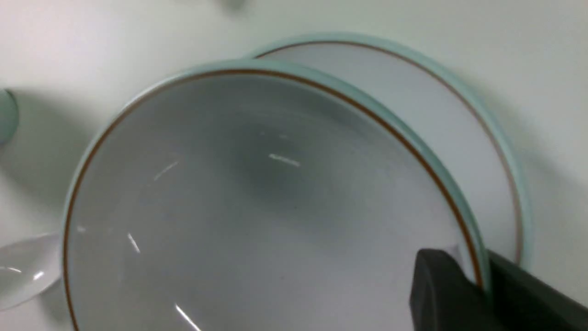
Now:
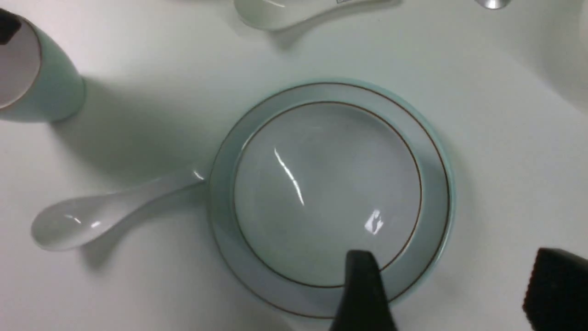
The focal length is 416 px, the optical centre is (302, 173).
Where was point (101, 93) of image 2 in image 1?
[33, 107]
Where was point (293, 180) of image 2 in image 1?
hidden
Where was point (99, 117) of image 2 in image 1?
[35, 138]
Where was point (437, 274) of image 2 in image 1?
hidden
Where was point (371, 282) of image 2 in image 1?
on the gripper
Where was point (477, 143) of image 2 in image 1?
[555, 98]
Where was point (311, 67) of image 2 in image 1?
[280, 22]
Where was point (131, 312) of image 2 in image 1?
out of view
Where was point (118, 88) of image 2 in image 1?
[50, 97]
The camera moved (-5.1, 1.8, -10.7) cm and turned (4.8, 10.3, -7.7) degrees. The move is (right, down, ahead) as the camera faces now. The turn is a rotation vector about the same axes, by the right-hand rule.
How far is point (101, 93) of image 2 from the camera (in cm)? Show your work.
Match in image 1: (33, 107)
Lens distortion: small
Corrected for the turn = (33, 107) rotated by (-4.8, -10.3, 7.7) degrees = (-72, 90)
Disparity in x = -72 - 101 = -173 px
Pixels from centre = -72 - 302 = -374 px
Depth = (focal length · move right - pixels from centre · move ahead) / disparity = (416 · (-5.1) - (-374) · (-10.7)) / (-173) = (-2121.6 - 4001.8) / (-173) = -6123.4 / (-173) = 35.4 cm
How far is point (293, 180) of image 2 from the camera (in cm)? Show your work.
Match in image 1: hidden, so can't triangulate
Depth by eye ≈ 31.7 cm
